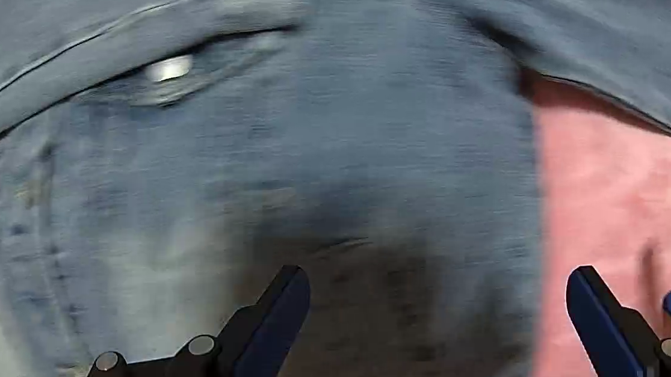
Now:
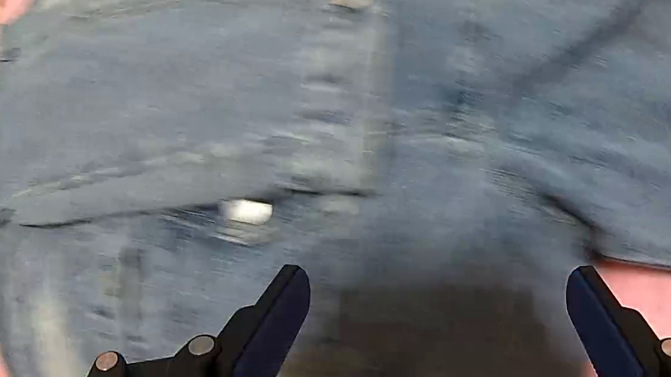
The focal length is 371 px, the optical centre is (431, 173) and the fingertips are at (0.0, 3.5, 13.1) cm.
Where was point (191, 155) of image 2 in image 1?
[121, 23]
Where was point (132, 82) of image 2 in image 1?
out of view
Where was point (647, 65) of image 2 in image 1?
out of view
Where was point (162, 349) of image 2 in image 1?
[82, 251]
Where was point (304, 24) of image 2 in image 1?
out of view
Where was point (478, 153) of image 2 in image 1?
out of view
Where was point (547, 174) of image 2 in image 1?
[477, 7]
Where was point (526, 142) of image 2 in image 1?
out of view
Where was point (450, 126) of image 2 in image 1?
out of view
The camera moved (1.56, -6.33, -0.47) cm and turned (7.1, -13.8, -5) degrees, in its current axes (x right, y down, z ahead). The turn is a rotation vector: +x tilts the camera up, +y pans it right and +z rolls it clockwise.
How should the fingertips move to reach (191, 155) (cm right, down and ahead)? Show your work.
Same point in image 1: (121, 23)
Lens distortion: too large to triangulate
Depth by eye ≈ 18.6 cm
Right of the camera ≈ -14.1 cm
Down from the camera ≈ -1.1 cm
Offset = (right, down, depth) − fingertips = (-14.1, -1.1, 18.6) − (0.0, 3.5, 13.1) = (-14.1, -4.6, 5.5) cm
If I closed now, would that point be between the fingertips? no
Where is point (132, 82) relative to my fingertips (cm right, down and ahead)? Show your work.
Same point in image 1: out of view, so can't triangulate
Depth by eye ≈ 18.8 cm
Right of the camera ≈ -20.6 cm
Down from the camera ≈ -6.3 cm
Offset = (right, down, depth) − fingertips = (-20.6, -6.3, 18.8) − (0.0, 3.5, 13.1) = (-20.6, -9.8, 5.7) cm
If I closed now, would that point be between the fingertips? no
